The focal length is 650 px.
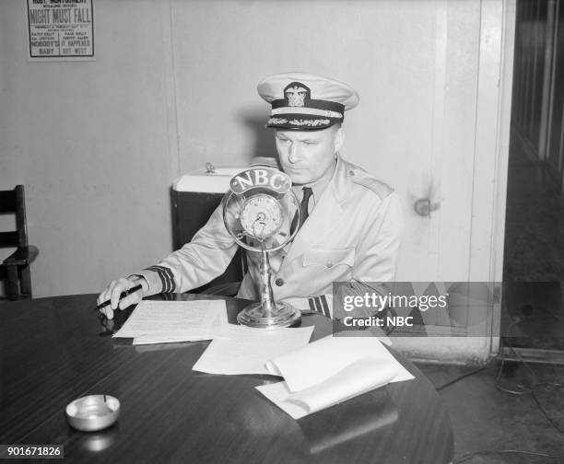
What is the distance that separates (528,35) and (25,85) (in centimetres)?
1104

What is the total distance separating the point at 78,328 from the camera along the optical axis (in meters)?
1.65

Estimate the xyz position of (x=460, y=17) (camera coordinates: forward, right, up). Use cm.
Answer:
(288, 79, 95)

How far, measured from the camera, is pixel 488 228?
10.1 feet

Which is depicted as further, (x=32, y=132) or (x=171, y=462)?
(x=32, y=132)

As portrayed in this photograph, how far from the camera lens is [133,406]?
4.00ft

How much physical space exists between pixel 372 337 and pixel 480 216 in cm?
180

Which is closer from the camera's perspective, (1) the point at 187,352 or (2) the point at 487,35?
(1) the point at 187,352

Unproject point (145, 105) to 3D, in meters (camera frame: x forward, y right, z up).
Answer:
(3.19, -0.67, 0.62)

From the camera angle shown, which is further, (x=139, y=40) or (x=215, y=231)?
(x=139, y=40)

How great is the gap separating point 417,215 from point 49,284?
197 cm

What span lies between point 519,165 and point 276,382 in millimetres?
8939

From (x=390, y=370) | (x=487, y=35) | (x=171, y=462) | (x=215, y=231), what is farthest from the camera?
(x=487, y=35)

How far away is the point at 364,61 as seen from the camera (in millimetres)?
2984

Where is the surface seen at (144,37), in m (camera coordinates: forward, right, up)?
(3.12, -0.66, 0.94)

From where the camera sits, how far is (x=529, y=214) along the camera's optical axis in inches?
259

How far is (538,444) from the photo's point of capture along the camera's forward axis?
8.20 ft

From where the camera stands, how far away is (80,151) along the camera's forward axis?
3303 mm

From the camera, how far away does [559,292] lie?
4332mm

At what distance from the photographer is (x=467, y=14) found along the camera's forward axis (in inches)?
113

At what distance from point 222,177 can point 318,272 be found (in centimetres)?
97

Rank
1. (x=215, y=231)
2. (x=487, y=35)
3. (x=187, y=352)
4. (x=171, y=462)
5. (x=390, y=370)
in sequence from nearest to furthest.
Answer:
(x=171, y=462)
(x=390, y=370)
(x=187, y=352)
(x=215, y=231)
(x=487, y=35)

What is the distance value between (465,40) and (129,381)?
2.25 m
